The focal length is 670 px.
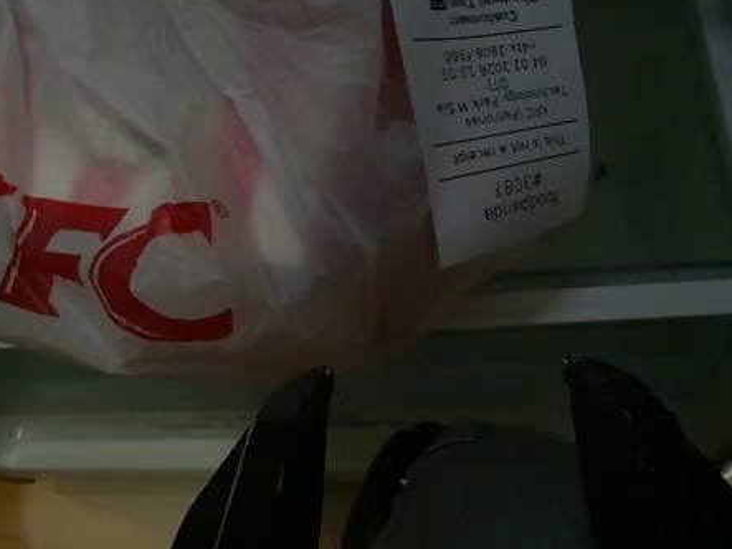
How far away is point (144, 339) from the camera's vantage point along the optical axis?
0.535 ft

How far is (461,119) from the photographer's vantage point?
0.539ft

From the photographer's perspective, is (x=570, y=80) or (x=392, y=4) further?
(x=570, y=80)

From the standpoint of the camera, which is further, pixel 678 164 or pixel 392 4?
pixel 678 164

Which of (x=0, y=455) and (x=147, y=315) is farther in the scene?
(x=0, y=455)

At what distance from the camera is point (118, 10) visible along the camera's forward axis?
0.491 ft

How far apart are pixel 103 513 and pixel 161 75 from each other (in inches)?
20.06

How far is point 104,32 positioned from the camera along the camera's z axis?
15.0cm

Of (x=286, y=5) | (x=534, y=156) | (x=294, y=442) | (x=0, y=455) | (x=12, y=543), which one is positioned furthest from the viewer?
(x=12, y=543)

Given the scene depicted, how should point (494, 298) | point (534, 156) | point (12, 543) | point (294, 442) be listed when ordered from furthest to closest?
point (12, 543)
point (494, 298)
point (534, 156)
point (294, 442)

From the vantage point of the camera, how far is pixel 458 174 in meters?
0.16

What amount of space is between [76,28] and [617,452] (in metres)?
0.14

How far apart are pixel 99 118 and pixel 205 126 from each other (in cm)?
3.0

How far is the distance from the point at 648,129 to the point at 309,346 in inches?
6.29

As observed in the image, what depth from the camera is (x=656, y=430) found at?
8.5 cm

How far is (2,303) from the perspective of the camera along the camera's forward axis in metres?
0.17

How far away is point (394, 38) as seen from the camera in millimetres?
154

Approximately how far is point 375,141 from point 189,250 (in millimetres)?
49

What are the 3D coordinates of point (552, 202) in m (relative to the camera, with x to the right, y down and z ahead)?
(0.051, -0.020, 0.181)

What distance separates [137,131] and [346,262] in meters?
0.06

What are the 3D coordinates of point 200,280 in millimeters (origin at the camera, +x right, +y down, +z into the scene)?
(-37, 1, 152)

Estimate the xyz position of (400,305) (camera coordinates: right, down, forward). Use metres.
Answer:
(0.009, 0.008, 0.173)

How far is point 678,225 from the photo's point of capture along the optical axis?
226 mm
